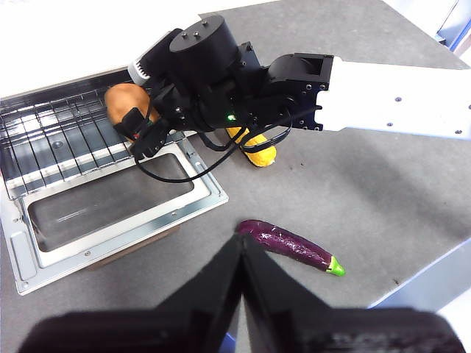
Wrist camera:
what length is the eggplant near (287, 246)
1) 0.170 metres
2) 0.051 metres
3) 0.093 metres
1) 0.170 metres
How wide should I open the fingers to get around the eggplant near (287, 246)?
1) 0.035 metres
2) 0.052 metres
1) 0.035 metres
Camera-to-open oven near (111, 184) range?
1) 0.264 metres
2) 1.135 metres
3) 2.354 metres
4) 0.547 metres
4) 0.547 metres
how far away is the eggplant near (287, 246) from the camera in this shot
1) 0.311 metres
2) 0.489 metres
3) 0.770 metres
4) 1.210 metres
2) 0.489 metres
